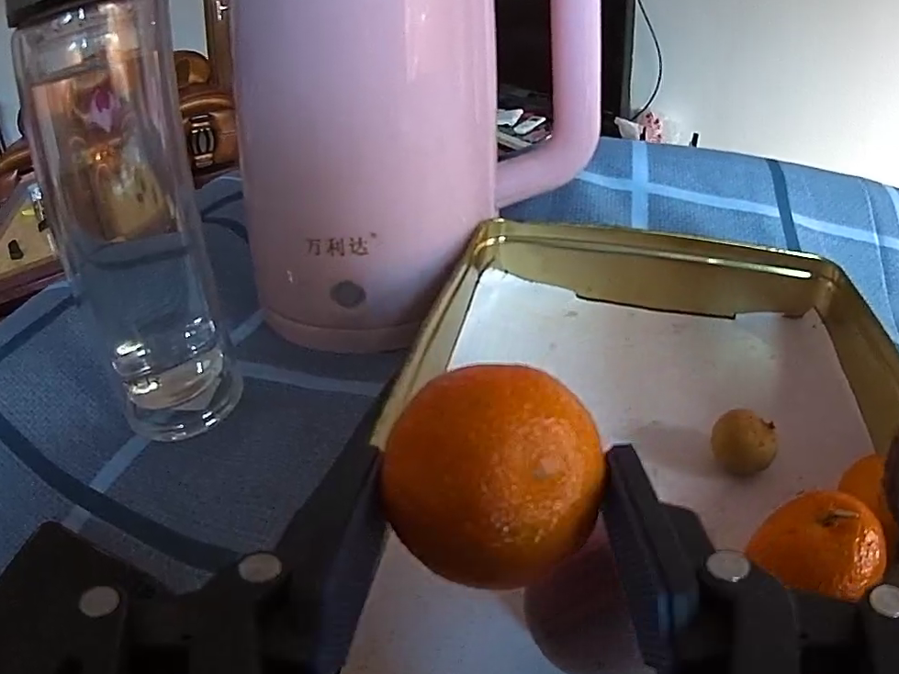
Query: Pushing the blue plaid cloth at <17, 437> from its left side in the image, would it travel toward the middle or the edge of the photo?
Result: the middle
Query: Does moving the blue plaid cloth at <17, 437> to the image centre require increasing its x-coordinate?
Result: yes
